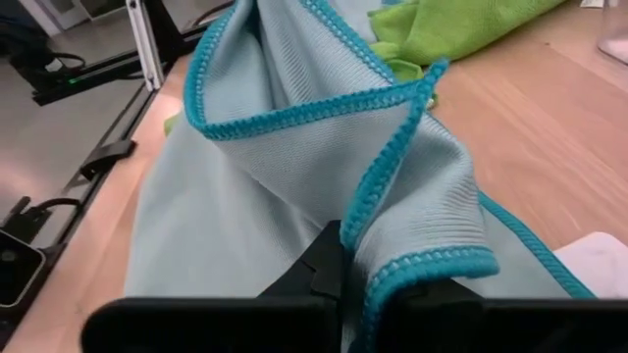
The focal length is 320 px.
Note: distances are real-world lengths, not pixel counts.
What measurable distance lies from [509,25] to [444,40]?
0.053m

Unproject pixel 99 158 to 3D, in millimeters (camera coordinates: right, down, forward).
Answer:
(-228, -21, 330)

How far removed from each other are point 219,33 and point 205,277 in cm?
10.9

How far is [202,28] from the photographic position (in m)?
0.541

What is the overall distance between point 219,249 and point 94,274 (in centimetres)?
13.0

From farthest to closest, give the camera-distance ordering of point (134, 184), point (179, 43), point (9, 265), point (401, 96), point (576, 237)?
point (179, 43) → point (134, 184) → point (9, 265) → point (576, 237) → point (401, 96)

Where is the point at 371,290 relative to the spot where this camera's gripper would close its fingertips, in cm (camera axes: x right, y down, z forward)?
(0.2, 0.7, -3.9)

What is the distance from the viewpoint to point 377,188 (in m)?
0.083

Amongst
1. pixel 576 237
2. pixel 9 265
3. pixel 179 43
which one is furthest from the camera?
pixel 179 43

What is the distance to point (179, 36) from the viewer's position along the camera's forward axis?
51.7cm

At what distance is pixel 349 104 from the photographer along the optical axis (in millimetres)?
90

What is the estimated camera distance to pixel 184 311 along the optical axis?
0.034 meters

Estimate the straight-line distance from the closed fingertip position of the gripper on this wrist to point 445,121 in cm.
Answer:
15.7

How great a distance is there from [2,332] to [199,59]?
233mm

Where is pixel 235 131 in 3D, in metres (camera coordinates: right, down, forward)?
(-0.025, -0.014, 0.098)

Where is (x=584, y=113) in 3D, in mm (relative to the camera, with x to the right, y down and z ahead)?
(168, -41, 195)

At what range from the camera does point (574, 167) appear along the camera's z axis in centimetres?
17.1

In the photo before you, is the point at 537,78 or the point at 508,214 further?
the point at 537,78

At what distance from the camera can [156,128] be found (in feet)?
1.180

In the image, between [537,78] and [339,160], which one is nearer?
[339,160]

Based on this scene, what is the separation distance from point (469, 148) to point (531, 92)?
0.236 ft

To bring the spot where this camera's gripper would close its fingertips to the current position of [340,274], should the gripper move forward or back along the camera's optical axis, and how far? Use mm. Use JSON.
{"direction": "back", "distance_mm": 42}

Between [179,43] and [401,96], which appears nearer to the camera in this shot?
[401,96]

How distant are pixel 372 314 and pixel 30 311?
10.18 inches

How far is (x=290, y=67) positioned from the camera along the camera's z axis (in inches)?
4.25

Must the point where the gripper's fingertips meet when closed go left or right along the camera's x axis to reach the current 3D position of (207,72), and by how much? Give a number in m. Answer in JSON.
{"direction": "left", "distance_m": 0.049}

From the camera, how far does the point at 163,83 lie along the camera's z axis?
0.463 metres
